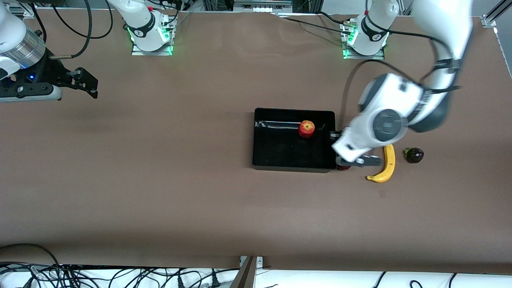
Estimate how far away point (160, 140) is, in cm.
111.8
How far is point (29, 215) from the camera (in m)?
1.015
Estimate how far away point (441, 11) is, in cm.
54.8
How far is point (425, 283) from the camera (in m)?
0.947
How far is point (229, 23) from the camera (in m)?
1.301
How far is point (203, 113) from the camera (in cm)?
116.1
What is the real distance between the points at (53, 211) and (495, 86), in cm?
198.3
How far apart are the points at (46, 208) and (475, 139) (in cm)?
178.6
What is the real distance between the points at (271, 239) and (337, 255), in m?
0.248
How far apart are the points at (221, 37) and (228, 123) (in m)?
0.454
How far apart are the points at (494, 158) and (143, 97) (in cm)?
153.6
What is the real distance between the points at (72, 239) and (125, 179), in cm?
28.0
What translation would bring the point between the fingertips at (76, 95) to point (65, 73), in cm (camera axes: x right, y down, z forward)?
4.2, -3.1, -9.8
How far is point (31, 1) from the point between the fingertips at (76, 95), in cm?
26.0
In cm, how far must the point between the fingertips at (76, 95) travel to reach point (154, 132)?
44.8
